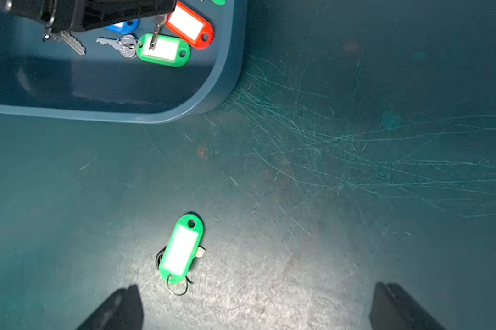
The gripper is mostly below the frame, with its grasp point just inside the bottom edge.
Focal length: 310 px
Which gripper-frame move puts the fingers right at the green-tagged key @ (x=172, y=50)? Give it in centimeters. Reply in plain English.

Roughly 6.9cm left, 3.5cm up and 19.4cm forward.

From the wrist camera, does the green tag @ (x=181, y=249) show up left or right of the gripper? Reply in plain English.

For the green tag @ (x=181, y=249), it's left.

what's the forward distance to the green tag @ (x=181, y=249) from the fingertips along the gripper's axis
Give it in centimeters. Reply in plain English.

11.7cm more.

In the end effector frame, what up/down move lines me up with the orange-red tag @ (x=191, y=27)? Give it in centimeters. Reply in plain English.

I'd say 5.1cm up.

